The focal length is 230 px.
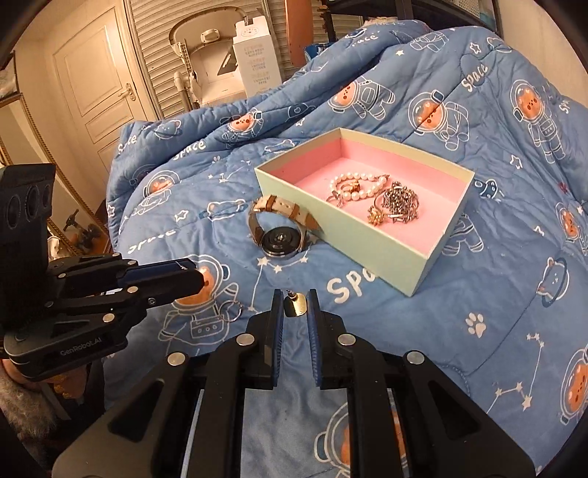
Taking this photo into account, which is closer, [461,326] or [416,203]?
[461,326]

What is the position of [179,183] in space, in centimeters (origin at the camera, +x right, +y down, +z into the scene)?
(-19.3, -9.1, 34.1)

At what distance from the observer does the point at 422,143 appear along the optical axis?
0.931 ft

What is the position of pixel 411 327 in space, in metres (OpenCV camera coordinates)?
(0.087, 0.066, 0.140)

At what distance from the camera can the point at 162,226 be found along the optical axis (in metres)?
0.270

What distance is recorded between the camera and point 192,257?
0.730ft

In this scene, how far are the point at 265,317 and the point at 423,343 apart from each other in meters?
0.118

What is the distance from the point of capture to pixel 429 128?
0.271 metres

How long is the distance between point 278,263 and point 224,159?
0.258 m

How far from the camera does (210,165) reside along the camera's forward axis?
37.2cm

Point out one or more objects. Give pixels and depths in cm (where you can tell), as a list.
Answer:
- thin hoop [233,311]
- pearl bracelet [358,188]
- door [96,85]
- blue astronaut-print blanket [496,313]
- beige strap [285,207]: 19.0 cm

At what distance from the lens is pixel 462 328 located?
0.127 metres

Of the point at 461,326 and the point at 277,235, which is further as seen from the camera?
the point at 277,235

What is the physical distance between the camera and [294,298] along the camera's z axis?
0.120 m

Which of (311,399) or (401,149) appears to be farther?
(401,149)

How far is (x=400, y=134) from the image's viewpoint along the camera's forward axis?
0.306 m

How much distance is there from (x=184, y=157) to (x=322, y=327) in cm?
40.5

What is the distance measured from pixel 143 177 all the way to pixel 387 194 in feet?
1.472
